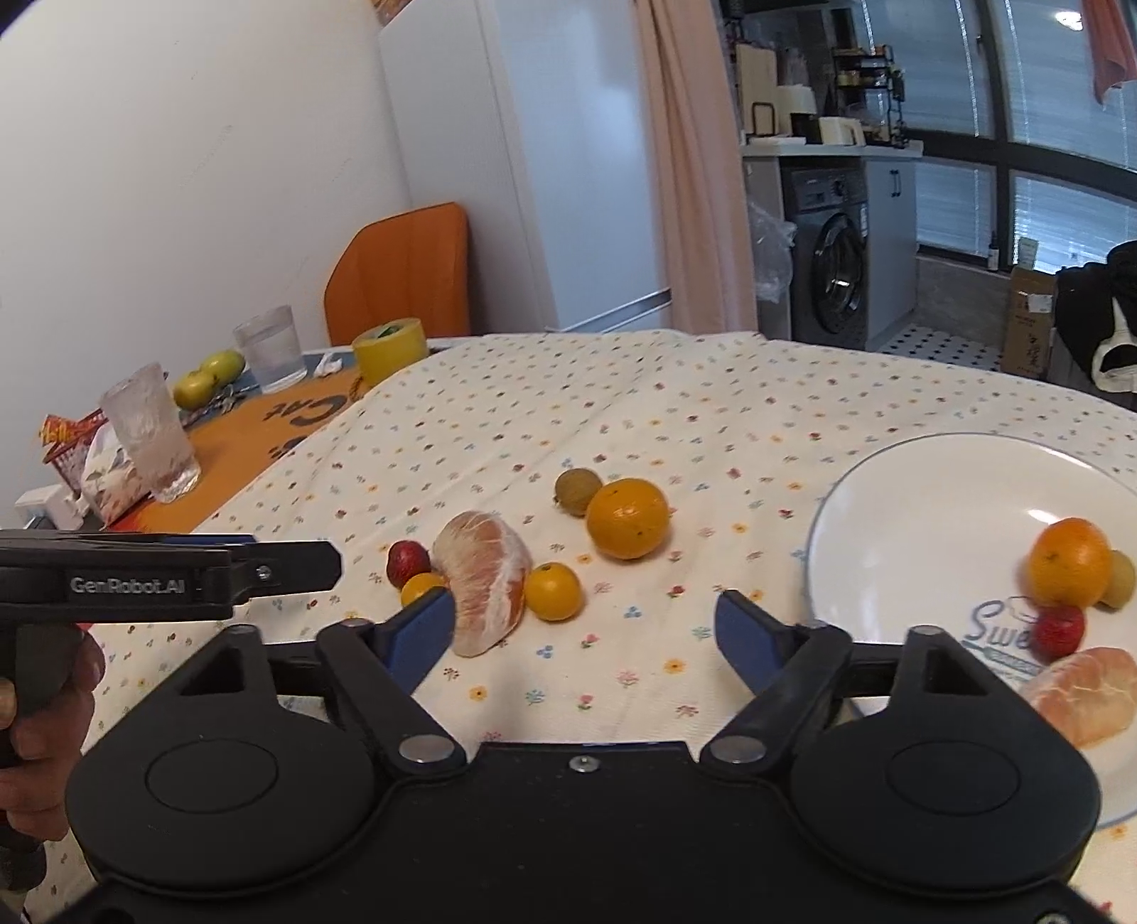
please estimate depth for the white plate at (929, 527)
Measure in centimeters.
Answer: Roughly 21.4 cm from the viewpoint.
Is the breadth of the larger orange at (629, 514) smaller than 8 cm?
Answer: yes
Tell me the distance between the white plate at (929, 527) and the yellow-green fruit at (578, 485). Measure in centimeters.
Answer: I'd say 18.3 cm.
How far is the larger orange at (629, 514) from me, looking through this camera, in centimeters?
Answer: Maybe 24.4 cm.
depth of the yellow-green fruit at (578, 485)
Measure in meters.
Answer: About 0.285 m from the camera.
